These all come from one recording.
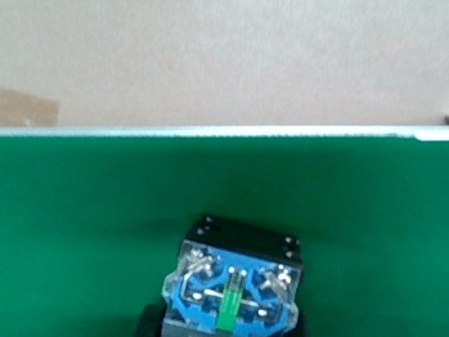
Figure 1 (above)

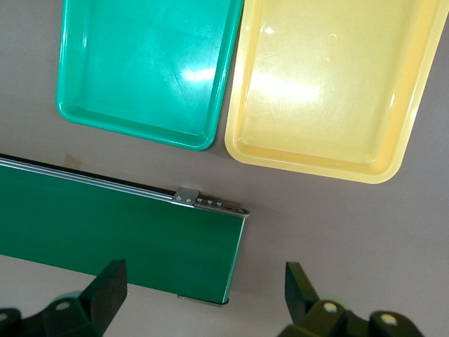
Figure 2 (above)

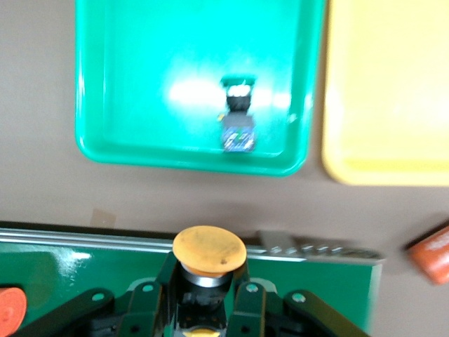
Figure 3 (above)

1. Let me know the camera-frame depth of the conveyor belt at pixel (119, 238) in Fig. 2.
Roughly 16.2 inches
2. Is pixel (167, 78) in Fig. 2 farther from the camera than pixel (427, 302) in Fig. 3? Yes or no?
Yes
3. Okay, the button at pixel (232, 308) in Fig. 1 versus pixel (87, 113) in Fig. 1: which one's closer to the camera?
The button at pixel (232, 308) in Fig. 1
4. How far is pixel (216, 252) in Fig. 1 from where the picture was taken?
Roughly 5.5 inches
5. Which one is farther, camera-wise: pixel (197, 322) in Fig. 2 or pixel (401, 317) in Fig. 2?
Pixel (197, 322) in Fig. 2
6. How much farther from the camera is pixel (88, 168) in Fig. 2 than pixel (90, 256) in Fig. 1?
11.7 inches
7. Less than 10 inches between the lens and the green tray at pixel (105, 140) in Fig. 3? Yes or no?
No
